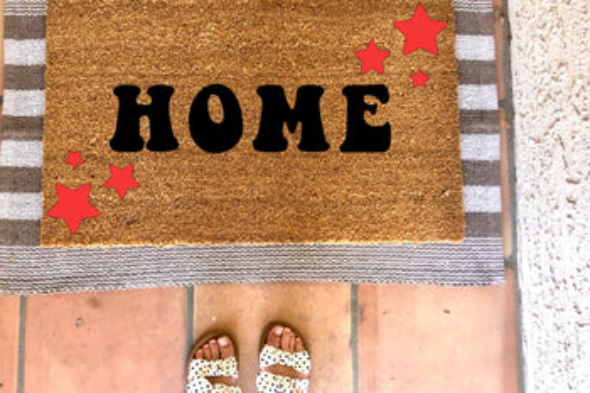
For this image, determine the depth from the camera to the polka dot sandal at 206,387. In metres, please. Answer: 1.255m
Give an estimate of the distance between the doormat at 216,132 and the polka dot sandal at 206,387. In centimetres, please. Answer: 45.1cm
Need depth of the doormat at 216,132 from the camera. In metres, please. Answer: 1.296m
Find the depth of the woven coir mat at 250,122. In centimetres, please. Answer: 129.6cm
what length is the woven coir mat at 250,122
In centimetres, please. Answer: 74.6cm
